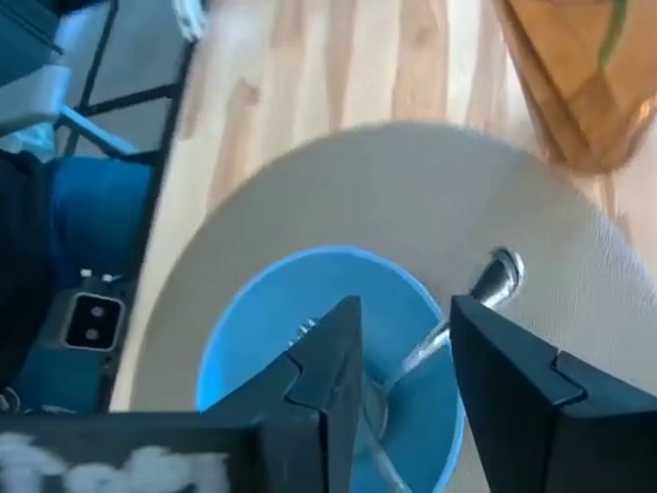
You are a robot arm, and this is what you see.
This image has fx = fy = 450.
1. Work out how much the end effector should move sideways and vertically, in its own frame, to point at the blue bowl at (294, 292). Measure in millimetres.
Left: 57 mm / down: 64 mm.
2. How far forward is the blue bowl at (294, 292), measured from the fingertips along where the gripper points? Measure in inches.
6 in.
